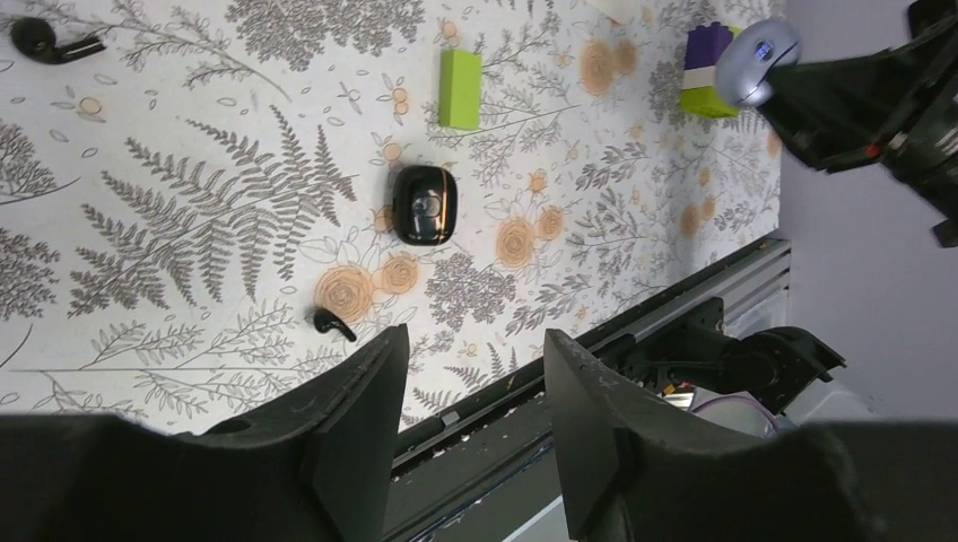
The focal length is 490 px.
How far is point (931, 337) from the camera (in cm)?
62.2
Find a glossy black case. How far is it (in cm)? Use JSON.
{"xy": [424, 192], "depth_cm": 31.1}
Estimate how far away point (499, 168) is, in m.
0.374
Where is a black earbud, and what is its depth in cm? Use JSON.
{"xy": [31, 33], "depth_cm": 20.4}
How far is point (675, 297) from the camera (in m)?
0.555
